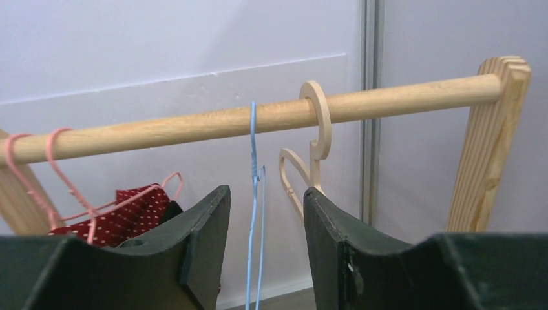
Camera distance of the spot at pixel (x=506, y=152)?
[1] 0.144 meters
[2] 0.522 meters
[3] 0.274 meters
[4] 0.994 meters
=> [3] 0.274 meters
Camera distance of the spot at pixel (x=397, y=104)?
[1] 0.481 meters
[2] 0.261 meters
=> [2] 0.261 meters
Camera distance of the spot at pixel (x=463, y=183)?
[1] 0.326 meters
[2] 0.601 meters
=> [1] 0.326 meters
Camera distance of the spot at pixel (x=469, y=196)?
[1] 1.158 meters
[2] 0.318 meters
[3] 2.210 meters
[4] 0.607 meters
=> [2] 0.318 meters
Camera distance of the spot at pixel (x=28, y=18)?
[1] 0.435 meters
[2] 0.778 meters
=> [1] 0.435 meters
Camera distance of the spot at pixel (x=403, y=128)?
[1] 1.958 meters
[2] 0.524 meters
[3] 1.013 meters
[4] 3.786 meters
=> [2] 0.524 meters
